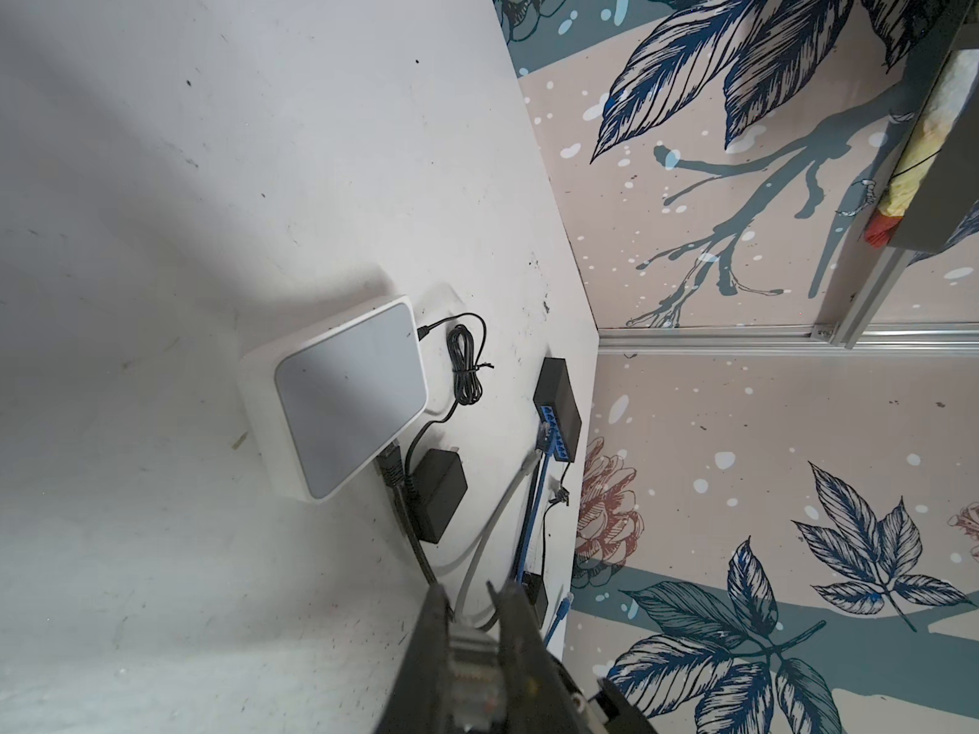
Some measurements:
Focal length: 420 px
<question>If the white router at pixel [332, 385] marks the destination, how far should the black adapter at pixel [439, 478] travel left/right, up/down and forward/back as the camera sees it?
A. 4 cm to the right, 6 cm up and 9 cm back
B. 4 cm to the left, 6 cm down and 9 cm back
C. 4 cm to the left, 6 cm up and 9 cm back
D. 4 cm to the right, 6 cm down and 9 cm back</question>
<answer>C</answer>
<question>Does the white router at pixel [332, 385] measure less than 5 cm in width?
A. No
B. Yes</question>
<answer>A</answer>
